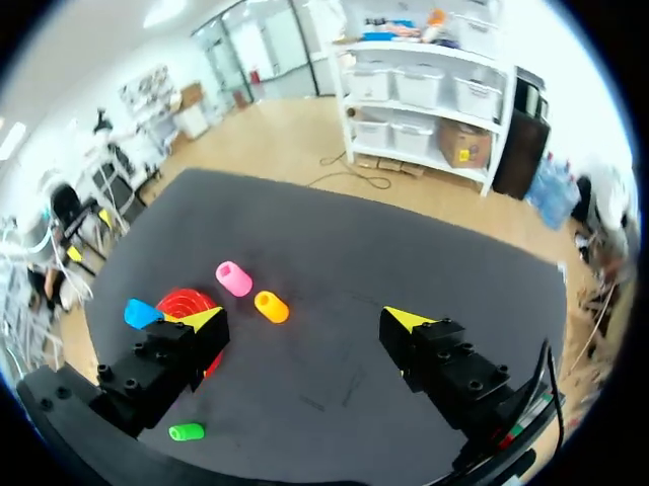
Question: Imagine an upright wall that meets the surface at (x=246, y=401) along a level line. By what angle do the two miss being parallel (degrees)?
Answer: 90°.

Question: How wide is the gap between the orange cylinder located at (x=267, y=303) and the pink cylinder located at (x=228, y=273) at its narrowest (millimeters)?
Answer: 50 mm.

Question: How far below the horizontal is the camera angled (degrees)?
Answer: 54°.

